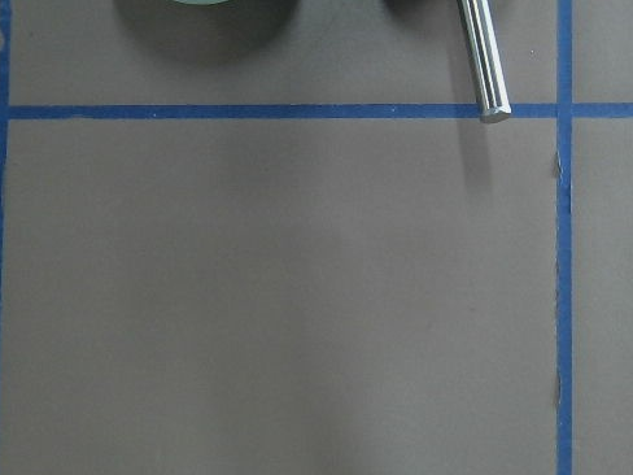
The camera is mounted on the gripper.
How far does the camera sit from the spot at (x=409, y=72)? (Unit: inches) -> 16.6 in
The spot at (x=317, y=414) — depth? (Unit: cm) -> 41.6 cm
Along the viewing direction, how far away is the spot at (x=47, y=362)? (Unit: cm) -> 43.5 cm
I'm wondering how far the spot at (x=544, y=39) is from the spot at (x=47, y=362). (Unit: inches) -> 16.5 in
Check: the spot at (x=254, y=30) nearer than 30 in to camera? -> yes
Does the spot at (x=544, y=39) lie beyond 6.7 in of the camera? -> yes
